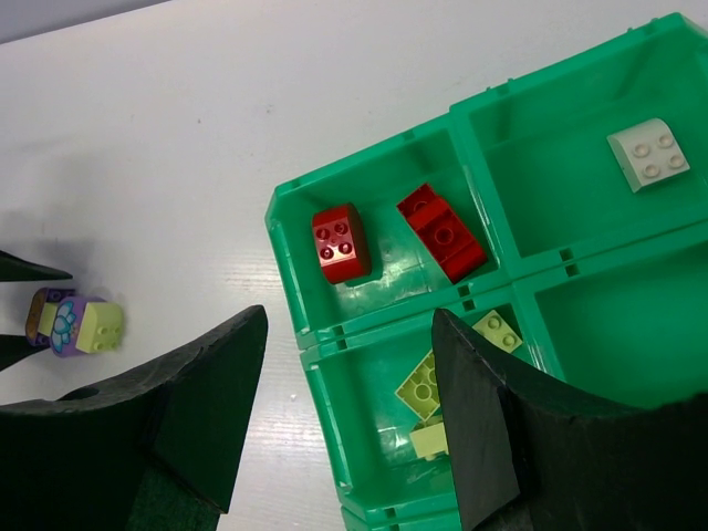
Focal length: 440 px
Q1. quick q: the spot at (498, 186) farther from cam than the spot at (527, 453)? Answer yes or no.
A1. yes

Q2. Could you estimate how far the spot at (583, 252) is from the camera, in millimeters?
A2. 250

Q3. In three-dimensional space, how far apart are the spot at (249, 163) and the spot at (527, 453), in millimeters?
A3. 404

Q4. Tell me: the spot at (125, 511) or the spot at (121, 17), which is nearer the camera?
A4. spot at (125, 511)

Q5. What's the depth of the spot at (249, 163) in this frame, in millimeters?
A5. 422

